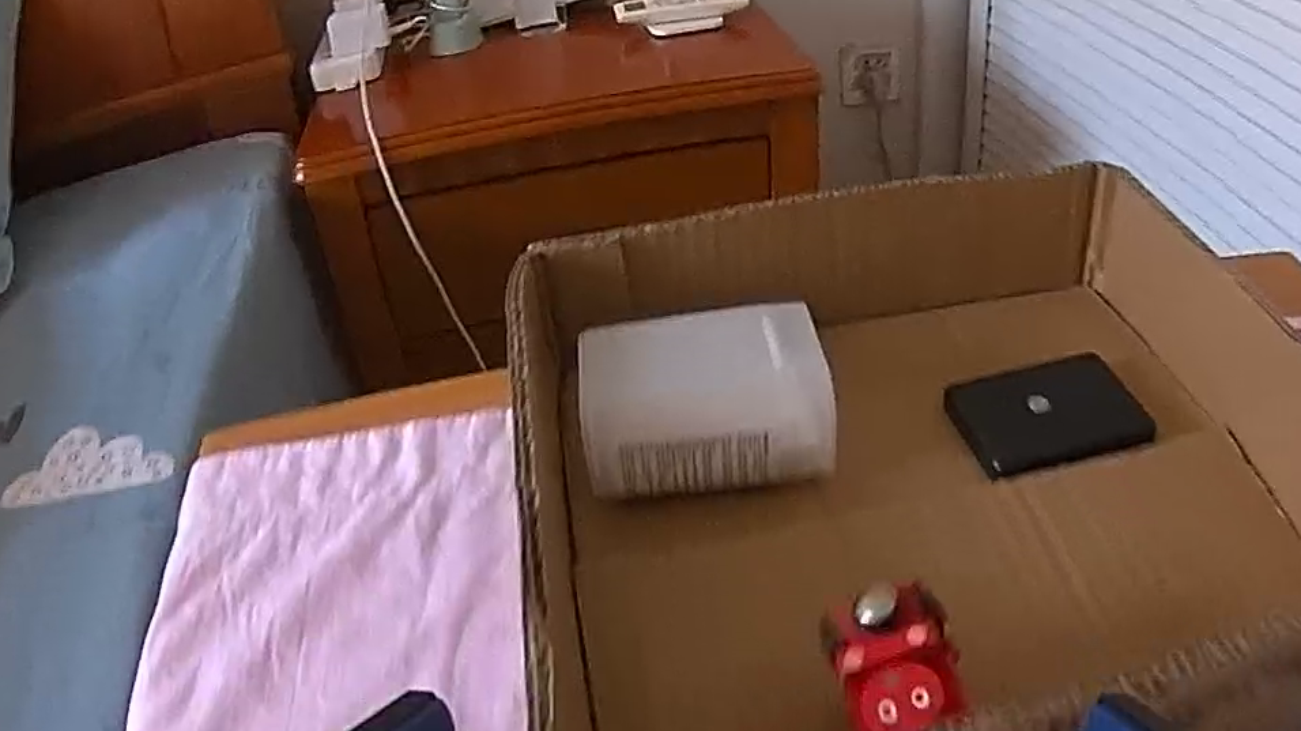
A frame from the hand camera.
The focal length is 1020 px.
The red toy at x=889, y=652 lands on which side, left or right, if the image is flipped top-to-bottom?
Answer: Right
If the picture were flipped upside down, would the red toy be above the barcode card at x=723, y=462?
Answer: Yes
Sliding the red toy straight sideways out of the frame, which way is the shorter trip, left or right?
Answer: Right
